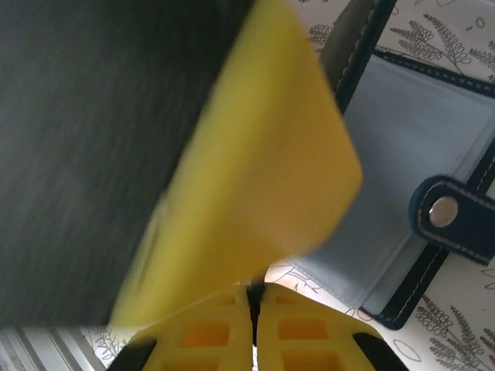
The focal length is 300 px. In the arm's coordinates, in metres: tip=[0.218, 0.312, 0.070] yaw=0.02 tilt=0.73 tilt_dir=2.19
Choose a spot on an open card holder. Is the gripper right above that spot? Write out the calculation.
Open card holder: at (418, 131)
Spot straight below the gripper: (306, 274)
Offset right in the picture ≈ 0.052 m
Offset up in the picture ≈ 0.062 m
Picture right, in the arm's axes = (cos(yaw), sin(yaw)) = (cos(0.02), sin(0.02)) = (1.000, 0.020)
Picture up, in the arm's axes = (-sin(yaw), cos(yaw)) = (-0.020, 1.000)
Move = offset right × picture right + offset up × picture up = 0.052 × (1.000, 0.020) + 0.062 × (-0.020, 1.000) = (0.051, 0.063) m
Target = tip + move = (0.218, 0.312) + (0.051, 0.063) = (0.269, 0.375) m
Length of the move = √(0.051² + 0.063²) = 0.081 m
Lined up (within 0.02 m)? 0.081 ≥ 0.02, so no
